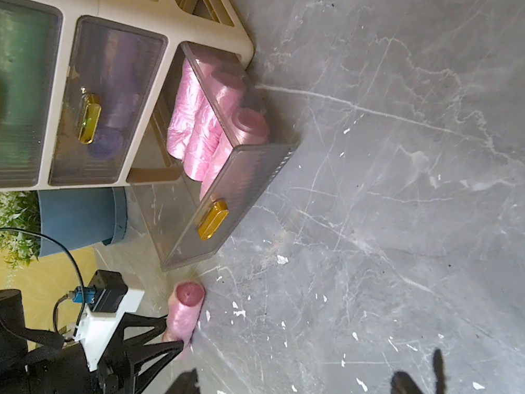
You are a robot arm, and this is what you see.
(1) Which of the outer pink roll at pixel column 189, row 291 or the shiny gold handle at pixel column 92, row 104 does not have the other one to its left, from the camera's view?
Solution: the shiny gold handle
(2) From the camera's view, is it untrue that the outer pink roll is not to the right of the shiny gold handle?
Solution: yes
